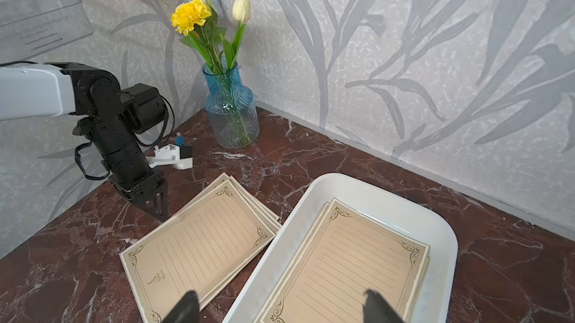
If the gripper moves 20 inches in the direction it points, is it still short of the white storage box seen at column 444, row 236, or not? -> No.
Tell me which way, left or right, the TCP should go for the white storage box seen at column 444, row 236. -> Right.
